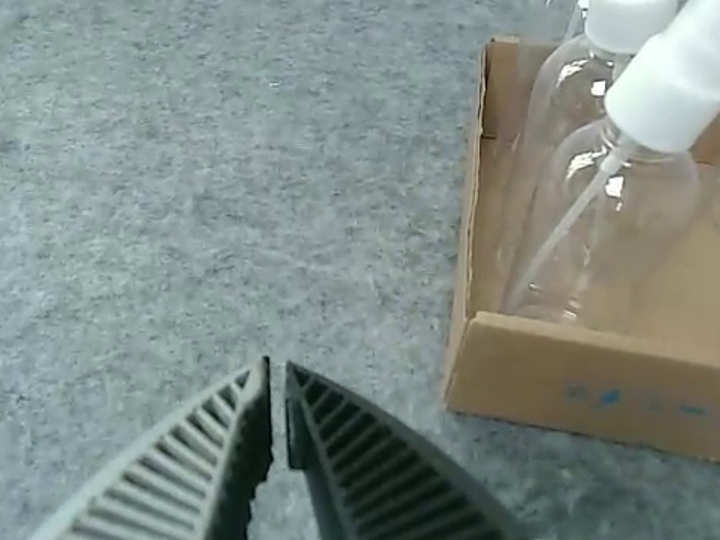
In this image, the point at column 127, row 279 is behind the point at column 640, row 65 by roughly 0.123 metres.
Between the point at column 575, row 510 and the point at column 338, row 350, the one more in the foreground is the point at column 575, row 510.
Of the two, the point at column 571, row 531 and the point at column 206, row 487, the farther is the point at column 571, row 531.
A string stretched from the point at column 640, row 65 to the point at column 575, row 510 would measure 0.146 metres.
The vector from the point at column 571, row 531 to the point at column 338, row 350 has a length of 0.106 metres.
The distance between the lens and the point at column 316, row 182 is 0.340 metres.
